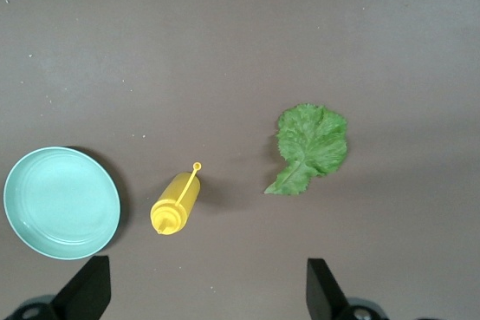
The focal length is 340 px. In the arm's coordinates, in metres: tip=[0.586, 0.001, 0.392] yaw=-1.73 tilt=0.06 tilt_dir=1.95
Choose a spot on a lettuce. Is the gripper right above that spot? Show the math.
Lettuce: pixel (311, 147)
Spot straight below the gripper: (236, 145)
Gap right in the picture ≈ 0.121 m
Gap up in the picture ≈ -0.004 m
Picture right, in the arm's axes = (cos(yaw), sin(yaw)) = (cos(-1.73), sin(-1.73)) = (-0.159, -0.987)
Picture up, in the arm's axes = (-sin(yaw), cos(yaw)) = (0.987, -0.159)
Move = gap right × picture right + gap up × picture up = 0.121 × (-0.159, -0.987) + (-0.004) × (0.987, -0.159) = (-0.023, -0.119) m
Goal = tip + move = (0.586, 0.001) + (-0.023, -0.119) = (0.563, -0.118) m
Distance to move = √((-0.023)² + (-0.119)²) = 0.121 m
Lined up (within 0.02 m)? 0.121 ≥ 0.02, so no
